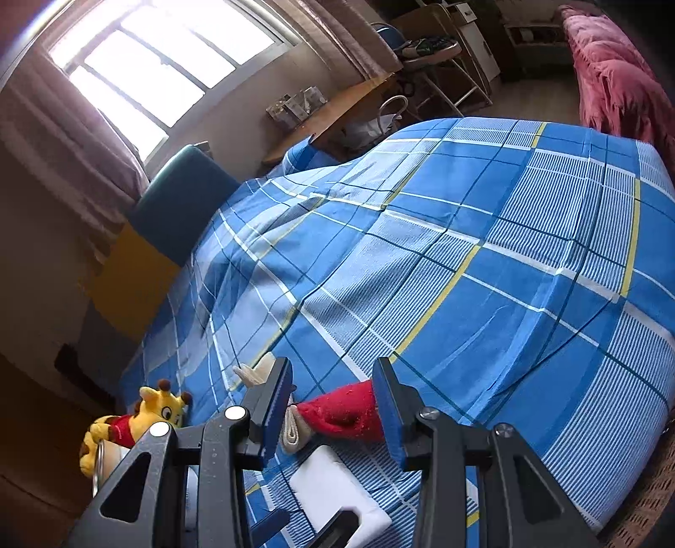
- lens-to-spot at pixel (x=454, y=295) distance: 0.214 m
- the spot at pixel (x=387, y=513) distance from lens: 0.141 m
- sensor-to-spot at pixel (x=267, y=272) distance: 0.428 m
